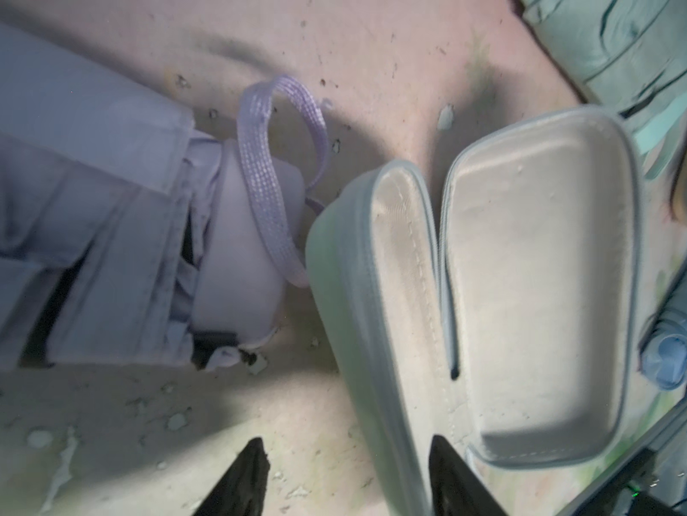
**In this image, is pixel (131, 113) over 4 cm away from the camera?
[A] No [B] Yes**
[B]

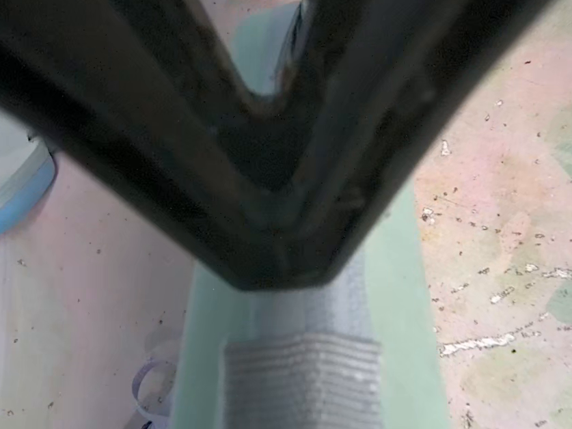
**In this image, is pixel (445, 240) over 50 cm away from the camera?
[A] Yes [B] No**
[B]

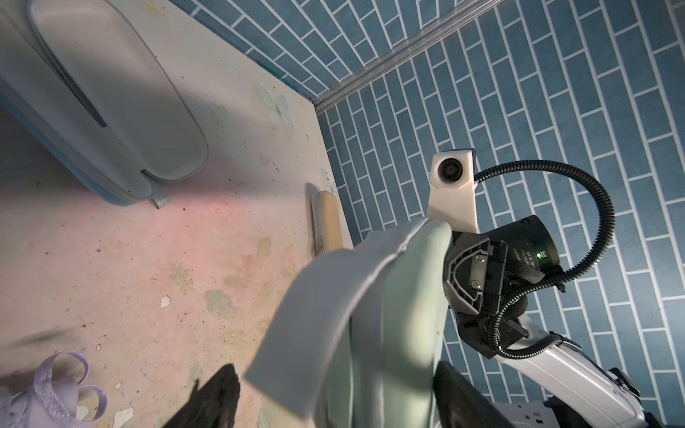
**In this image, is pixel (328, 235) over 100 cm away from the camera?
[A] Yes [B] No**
[B]

